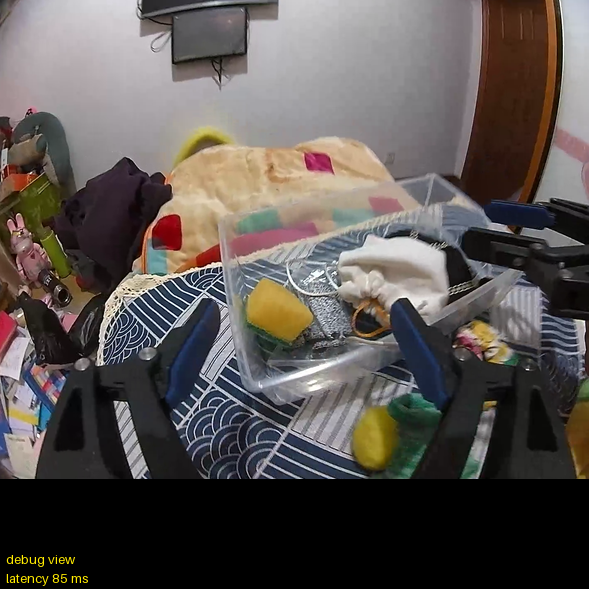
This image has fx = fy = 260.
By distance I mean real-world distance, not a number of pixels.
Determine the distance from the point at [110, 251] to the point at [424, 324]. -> 60.6 cm.
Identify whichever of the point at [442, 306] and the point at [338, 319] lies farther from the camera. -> The point at [338, 319].
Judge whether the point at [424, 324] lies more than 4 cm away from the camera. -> Yes.
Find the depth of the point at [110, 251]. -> 47.0 cm.
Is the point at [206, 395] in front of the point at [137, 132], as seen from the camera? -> Yes.
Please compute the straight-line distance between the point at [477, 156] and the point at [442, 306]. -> 229.7 cm.
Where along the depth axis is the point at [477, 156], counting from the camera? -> 172.5 cm.
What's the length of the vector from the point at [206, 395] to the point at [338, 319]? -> 12.8 cm.
